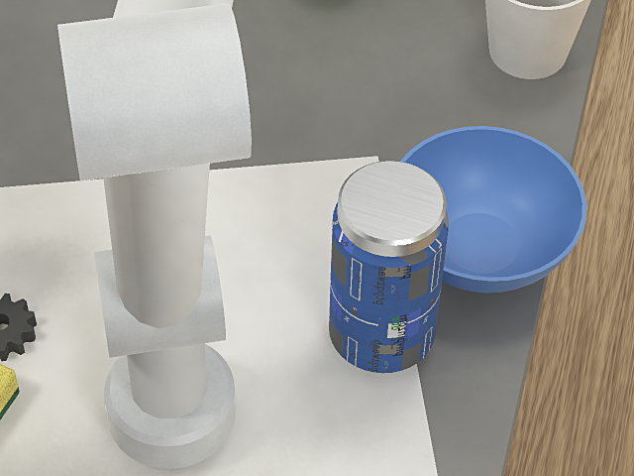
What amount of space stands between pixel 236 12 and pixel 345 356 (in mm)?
331

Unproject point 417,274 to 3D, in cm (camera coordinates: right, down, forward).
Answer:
(6.0, 2.2, 100.5)

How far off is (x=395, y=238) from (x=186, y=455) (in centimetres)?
19.0

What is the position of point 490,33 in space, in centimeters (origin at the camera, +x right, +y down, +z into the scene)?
(12.8, -15.0, 123.8)

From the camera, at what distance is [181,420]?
102.6 centimetres

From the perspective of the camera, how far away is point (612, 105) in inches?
95.49

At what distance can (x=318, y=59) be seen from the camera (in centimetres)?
126.1

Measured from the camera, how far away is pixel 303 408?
3.522ft

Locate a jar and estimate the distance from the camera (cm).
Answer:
(386, 266), 99.3 cm

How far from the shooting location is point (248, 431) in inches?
41.82

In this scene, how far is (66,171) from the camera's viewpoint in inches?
46.91

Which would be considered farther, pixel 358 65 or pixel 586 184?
pixel 586 184

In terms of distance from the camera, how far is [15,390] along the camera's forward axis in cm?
106.9

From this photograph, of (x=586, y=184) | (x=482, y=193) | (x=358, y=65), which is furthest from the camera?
(x=586, y=184)

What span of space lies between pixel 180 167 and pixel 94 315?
18.43 inches

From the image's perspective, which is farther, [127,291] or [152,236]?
[127,291]

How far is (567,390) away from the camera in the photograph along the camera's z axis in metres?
2.13
